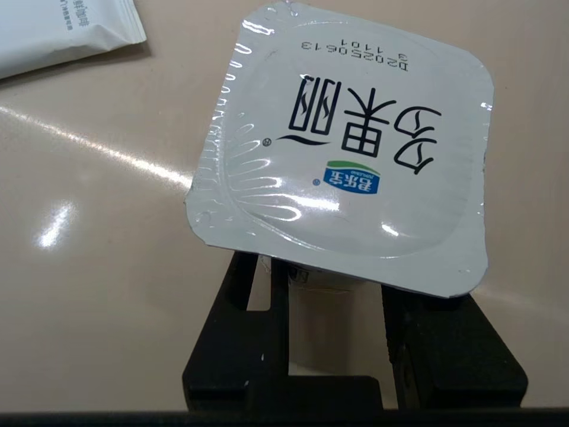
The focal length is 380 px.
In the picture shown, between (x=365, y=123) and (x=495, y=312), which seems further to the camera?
(x=495, y=312)

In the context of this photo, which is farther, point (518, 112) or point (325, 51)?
point (518, 112)

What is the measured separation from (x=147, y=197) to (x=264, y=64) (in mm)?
79

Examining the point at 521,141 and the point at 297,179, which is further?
the point at 521,141

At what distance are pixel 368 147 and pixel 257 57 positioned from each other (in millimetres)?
34

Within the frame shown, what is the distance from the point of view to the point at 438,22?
176mm

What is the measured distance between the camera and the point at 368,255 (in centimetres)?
7.7

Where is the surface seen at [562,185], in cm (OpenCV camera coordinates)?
(11.2, -1.1, 15.1)

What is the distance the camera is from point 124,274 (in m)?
0.138

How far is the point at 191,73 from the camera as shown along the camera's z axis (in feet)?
0.539

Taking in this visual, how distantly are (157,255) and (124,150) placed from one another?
45 millimetres

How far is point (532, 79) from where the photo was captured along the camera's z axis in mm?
167

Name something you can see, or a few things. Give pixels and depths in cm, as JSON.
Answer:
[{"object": "squarish foil lid", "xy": [356, 153], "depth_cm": 8.3}]

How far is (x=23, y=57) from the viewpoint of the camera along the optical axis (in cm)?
15.8

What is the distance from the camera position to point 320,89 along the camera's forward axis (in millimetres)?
88

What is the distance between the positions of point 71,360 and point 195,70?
0.392 feet

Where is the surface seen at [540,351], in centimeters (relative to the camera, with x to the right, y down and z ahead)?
(9.0, 4.9, 13.2)

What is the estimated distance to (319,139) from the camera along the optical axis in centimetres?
8.4
